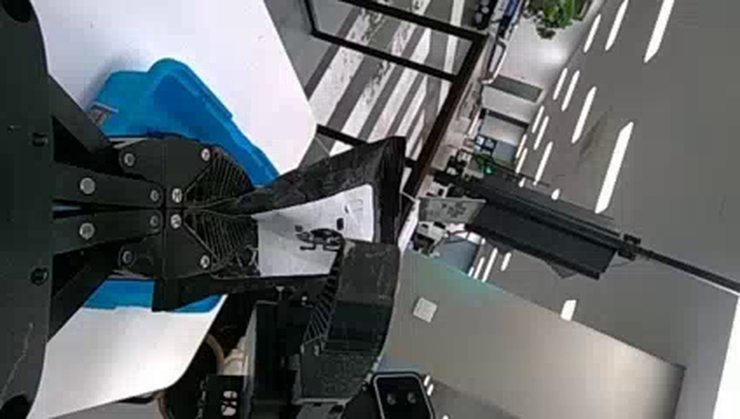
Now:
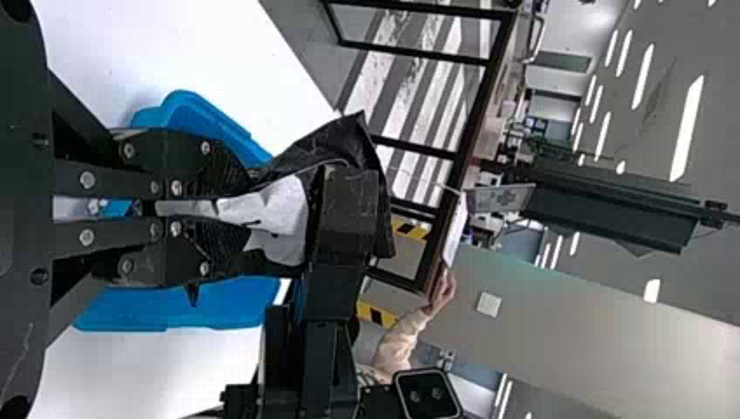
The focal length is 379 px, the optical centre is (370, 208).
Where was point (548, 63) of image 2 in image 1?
[504, 87]
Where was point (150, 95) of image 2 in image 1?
[133, 55]
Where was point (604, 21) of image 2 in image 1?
[557, 58]
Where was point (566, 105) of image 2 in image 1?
[514, 129]
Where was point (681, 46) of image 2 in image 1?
[618, 93]
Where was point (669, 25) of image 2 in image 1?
[610, 72]
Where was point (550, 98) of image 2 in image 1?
[501, 121]
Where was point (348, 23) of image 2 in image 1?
[323, 15]
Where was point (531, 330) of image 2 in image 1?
[461, 338]
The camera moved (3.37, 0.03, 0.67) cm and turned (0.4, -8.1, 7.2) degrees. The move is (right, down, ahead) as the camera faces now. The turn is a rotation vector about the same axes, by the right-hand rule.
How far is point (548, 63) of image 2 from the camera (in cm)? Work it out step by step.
In image 1: (504, 87)
Lens distortion: small
With the camera's turn undone = (504, 87) rotated by (-0.4, 8.1, -7.2) degrees = (550, 62)
Parallax in x = 550 - 548 = 2 px, too small to triangulate
Estimated depth: about 889.6 cm
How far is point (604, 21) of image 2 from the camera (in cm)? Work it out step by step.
In image 1: (557, 58)
Lens distortion: small
With the camera's turn undone = (557, 58) rotated by (-0.4, 8.1, -7.2) degrees = (606, 21)
Parallax in x = 606 - 604 = 2 px, too small to triangulate
Estimated depth: about 792.2 cm
